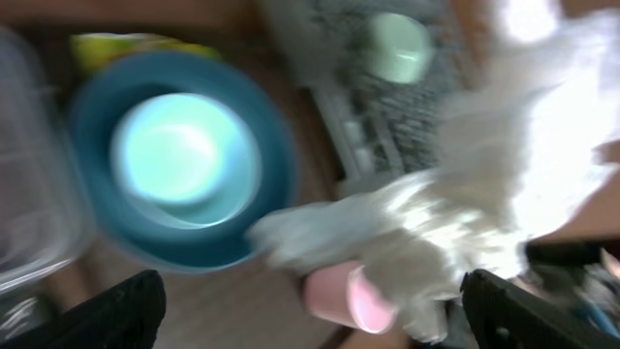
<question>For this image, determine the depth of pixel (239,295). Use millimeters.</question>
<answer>322mm</answer>
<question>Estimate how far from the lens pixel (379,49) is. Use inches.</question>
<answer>18.8in</answer>
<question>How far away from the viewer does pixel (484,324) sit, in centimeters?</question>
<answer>8.5cm</answer>
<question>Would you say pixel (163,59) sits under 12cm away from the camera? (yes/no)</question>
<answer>no</answer>
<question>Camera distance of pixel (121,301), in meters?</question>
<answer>0.074m</answer>
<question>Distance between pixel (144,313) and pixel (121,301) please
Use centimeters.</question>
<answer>1.2cm</answer>
